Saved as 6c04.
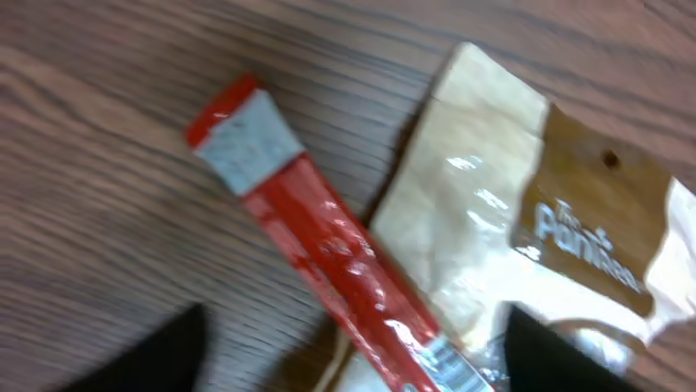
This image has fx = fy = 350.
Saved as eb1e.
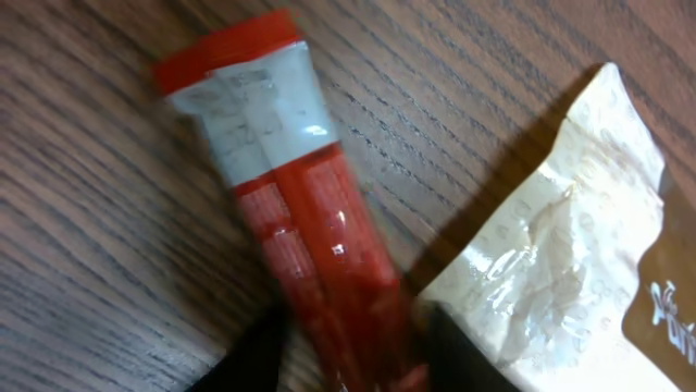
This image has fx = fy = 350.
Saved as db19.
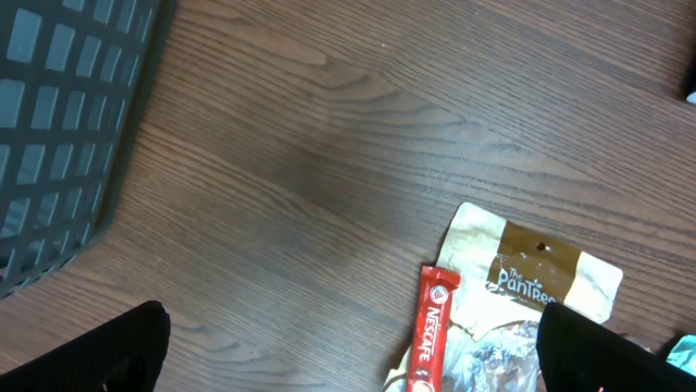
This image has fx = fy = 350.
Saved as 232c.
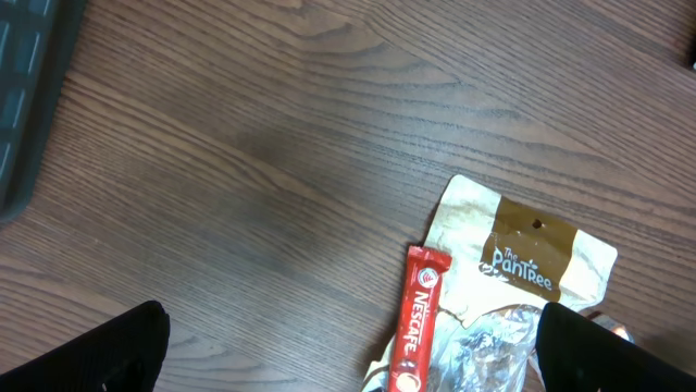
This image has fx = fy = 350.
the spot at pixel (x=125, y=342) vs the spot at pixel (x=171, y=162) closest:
the spot at pixel (x=125, y=342)
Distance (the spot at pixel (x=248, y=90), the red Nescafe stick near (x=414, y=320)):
22 cm
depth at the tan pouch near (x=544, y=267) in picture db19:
30 cm
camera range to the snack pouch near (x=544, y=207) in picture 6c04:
13 cm
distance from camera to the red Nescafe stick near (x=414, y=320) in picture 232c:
27 cm
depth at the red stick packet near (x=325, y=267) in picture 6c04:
12 cm
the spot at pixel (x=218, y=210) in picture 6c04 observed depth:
14 cm
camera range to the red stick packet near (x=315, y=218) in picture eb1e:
8 cm
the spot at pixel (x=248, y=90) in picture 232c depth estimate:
27 cm
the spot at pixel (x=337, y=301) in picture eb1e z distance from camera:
8 cm
